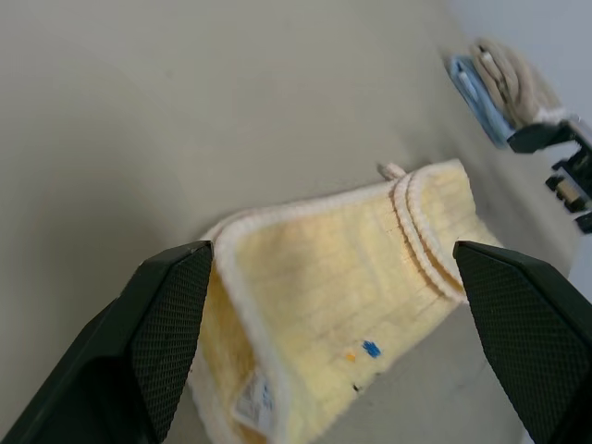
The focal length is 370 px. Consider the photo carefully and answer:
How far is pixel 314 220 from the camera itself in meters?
0.230

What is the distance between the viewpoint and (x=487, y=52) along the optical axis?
52.6cm

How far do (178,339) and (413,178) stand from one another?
0.275 metres

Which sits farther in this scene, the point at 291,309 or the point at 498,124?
the point at 498,124

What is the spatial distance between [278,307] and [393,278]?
0.107 meters

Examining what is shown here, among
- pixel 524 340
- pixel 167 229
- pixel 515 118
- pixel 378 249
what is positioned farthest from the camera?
pixel 515 118

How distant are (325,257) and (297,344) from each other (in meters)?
0.059

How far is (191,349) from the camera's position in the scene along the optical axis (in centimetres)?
8.6

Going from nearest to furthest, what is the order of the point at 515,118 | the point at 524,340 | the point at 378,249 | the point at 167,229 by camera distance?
the point at 524,340 → the point at 167,229 → the point at 378,249 → the point at 515,118

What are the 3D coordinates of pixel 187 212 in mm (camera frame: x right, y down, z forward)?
(-55, -6, 186)

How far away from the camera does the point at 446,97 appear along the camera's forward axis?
54.1cm

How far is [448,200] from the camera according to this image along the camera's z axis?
34.0 centimetres

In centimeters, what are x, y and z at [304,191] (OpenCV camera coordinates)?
(0.6, -2.1, 24.9)

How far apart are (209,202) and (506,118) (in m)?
0.518

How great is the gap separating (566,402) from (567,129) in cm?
32.4

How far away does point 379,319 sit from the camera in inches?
9.15

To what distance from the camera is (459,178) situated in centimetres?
35.6

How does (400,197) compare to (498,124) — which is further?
(498,124)

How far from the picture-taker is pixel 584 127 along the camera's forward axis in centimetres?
30.6

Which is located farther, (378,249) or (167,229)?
(378,249)

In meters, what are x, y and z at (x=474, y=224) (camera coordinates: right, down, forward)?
(0.176, 0.001, 0.357)

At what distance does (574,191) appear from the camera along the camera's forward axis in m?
0.305

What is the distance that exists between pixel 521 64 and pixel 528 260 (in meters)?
0.583
